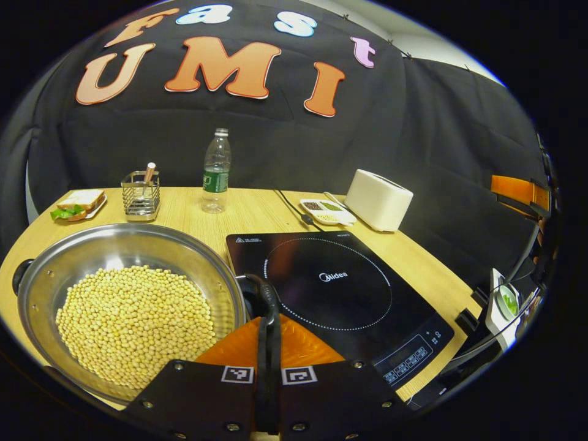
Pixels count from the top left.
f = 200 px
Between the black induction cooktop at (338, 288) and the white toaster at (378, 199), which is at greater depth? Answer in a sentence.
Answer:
That would be the white toaster.
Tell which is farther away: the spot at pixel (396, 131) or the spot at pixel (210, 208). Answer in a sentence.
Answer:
I think the spot at pixel (396, 131).
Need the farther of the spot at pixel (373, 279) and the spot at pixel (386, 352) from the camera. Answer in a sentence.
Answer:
That would be the spot at pixel (373, 279).
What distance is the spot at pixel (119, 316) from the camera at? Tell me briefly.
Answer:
Somewhere near 0.123 m.
